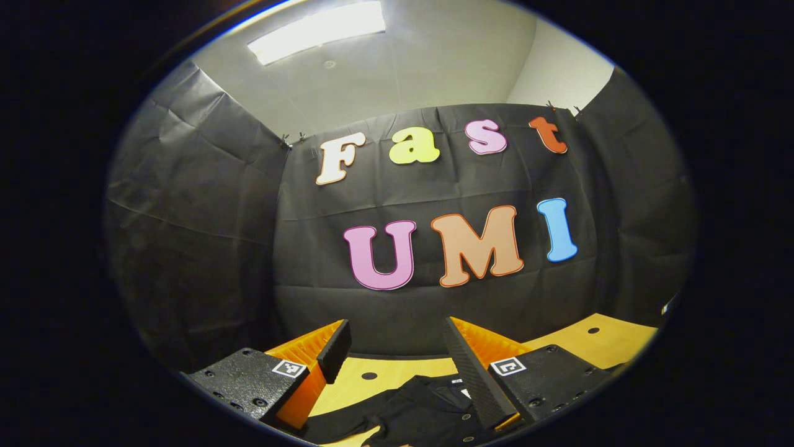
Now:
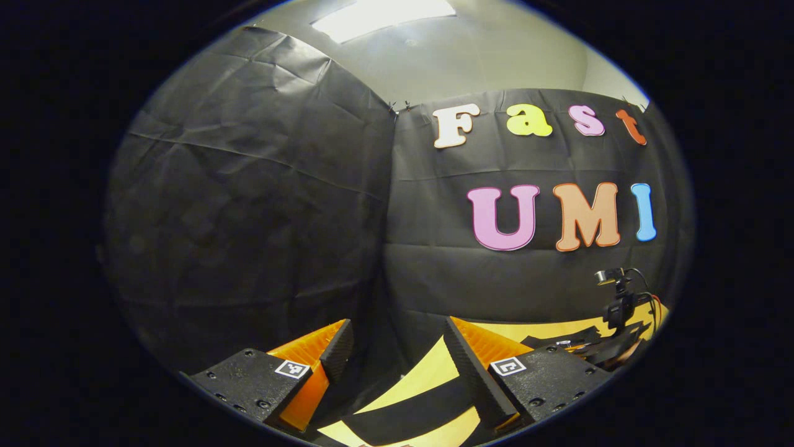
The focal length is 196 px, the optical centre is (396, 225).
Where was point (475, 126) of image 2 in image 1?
[357, 158]
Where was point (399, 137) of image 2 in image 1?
[287, 173]
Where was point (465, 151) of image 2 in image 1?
[343, 187]
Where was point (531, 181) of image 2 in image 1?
[408, 216]
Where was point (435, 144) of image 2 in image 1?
[317, 181]
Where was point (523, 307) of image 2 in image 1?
[418, 346]
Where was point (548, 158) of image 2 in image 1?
[430, 187]
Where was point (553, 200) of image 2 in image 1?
[433, 235]
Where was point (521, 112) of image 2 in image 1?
[408, 137]
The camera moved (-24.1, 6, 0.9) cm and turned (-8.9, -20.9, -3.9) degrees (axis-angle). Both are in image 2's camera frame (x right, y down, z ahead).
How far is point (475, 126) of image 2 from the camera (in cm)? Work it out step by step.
In image 1: (357, 158)
Lens distortion: too large to triangulate
Estimated depth ≈ 82.0 cm
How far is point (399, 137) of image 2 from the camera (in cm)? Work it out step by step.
In image 1: (287, 173)
Lens distortion: too large to triangulate
Estimated depth ≈ 108.2 cm
